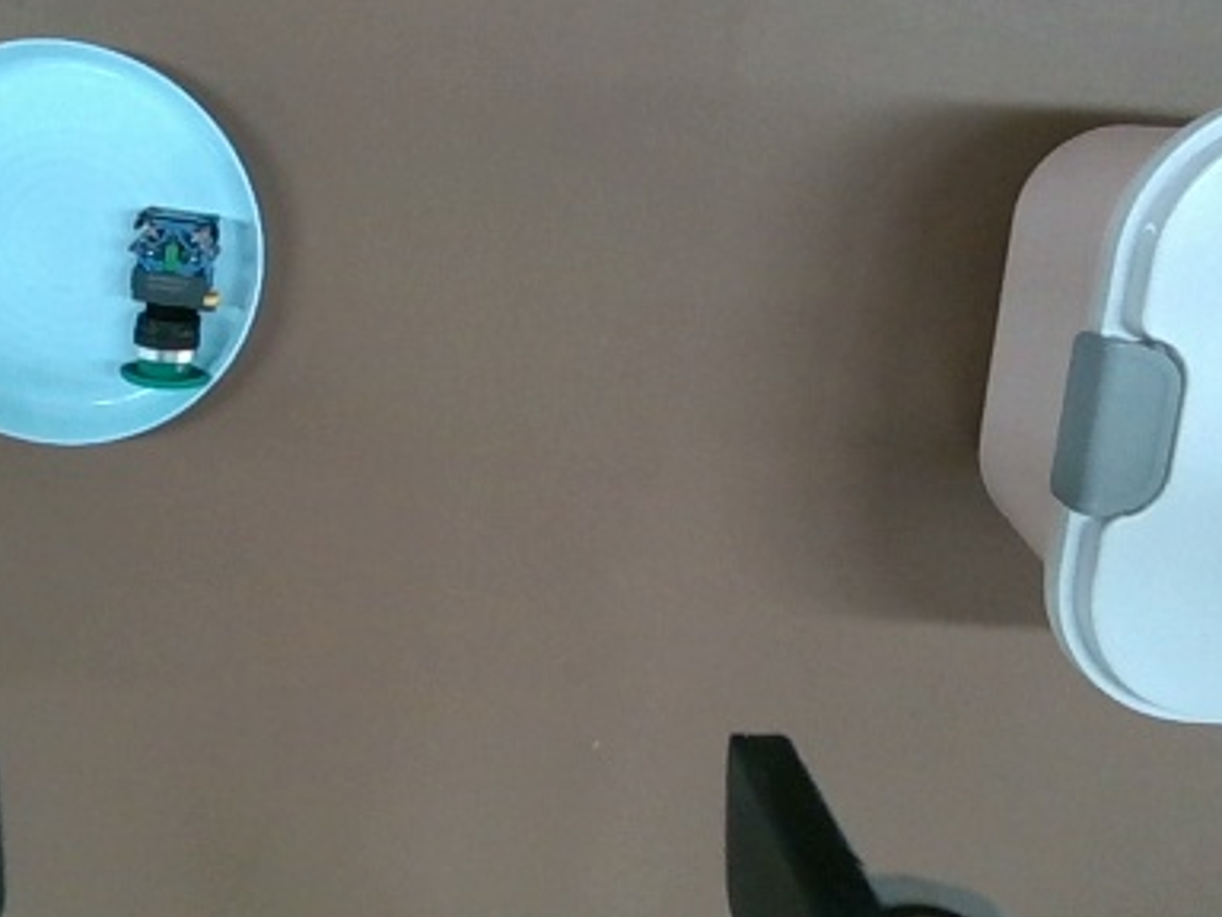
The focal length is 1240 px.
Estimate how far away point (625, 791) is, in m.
0.638
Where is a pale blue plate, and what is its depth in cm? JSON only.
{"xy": [11, 170], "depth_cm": 56.1}
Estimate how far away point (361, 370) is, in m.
0.586
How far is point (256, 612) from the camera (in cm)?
61.4
